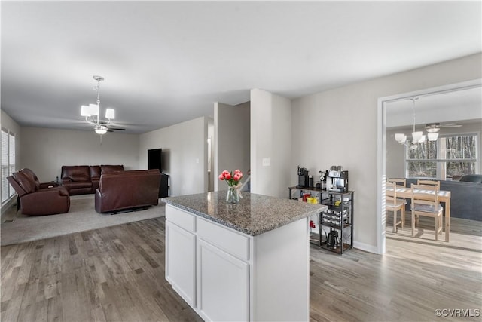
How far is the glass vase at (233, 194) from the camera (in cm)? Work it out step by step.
Opposite edges: (233, 186), (233, 203)
Physical size ≈ 15.6 cm
Size in pixels = 203 − 186 = 17 px
Focal length ≈ 210 px
Depth = focal length × physical size / size in pixels = 210 × 15.6 / 17 = 192.7 cm
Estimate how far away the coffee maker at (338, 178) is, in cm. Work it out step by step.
Opposite edges: (337, 165), (337, 191)
Physical size ≈ 38.2 cm
Size in pixels = 191 − 165 = 26 px
Depth = focal length × physical size / size in pixels = 210 × 38.2 / 26 = 308.5 cm
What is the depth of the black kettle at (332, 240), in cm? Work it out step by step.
Opposite edges: (332, 229), (332, 249)
Physical size ≈ 28.8 cm
Size in pixels = 249 − 229 = 20 px
Depth = focal length × physical size / size in pixels = 210 × 28.8 / 20 = 302.4 cm
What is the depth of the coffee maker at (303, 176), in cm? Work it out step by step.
Opposite edges: (303, 166), (303, 187)
Physical size ≈ 34.3 cm
Size in pixels = 187 − 166 = 21 px
Depth = focal length × physical size / size in pixels = 210 × 34.3 / 21 = 343.0 cm
